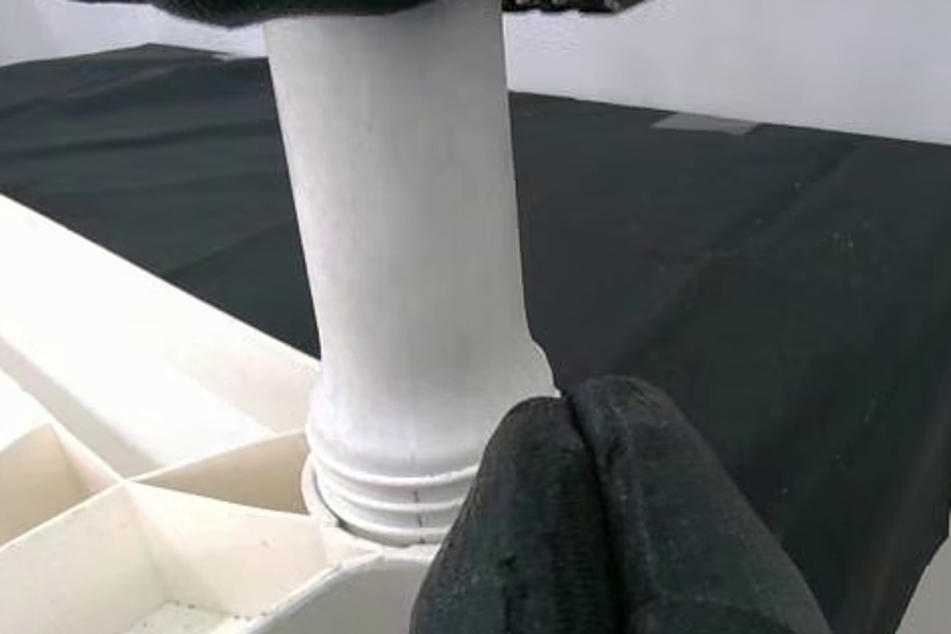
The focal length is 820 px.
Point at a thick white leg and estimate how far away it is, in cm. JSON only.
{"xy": [392, 101], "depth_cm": 14.2}
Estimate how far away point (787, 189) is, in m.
0.460
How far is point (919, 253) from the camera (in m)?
0.381
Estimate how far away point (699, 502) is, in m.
0.069
